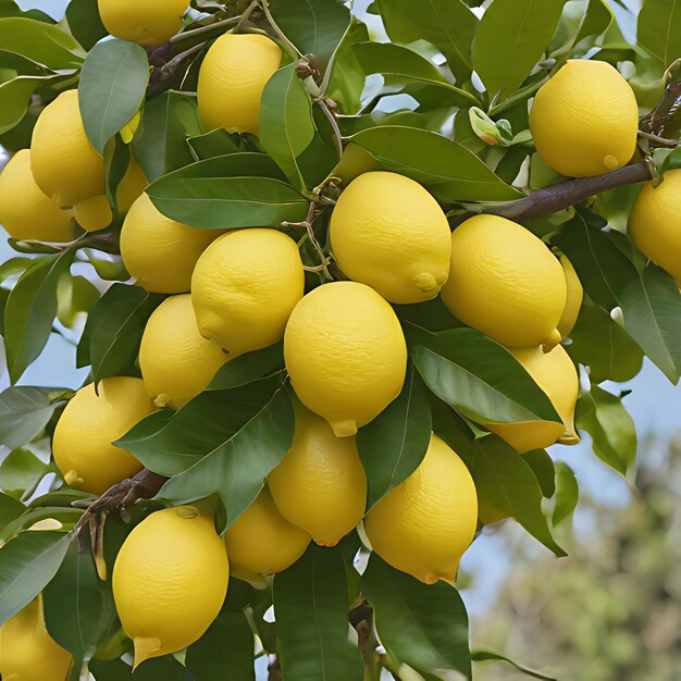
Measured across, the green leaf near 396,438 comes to 35mm.
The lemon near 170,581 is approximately 63mm in width.
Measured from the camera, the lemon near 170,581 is 738mm away.
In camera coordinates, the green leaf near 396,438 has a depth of 735mm.
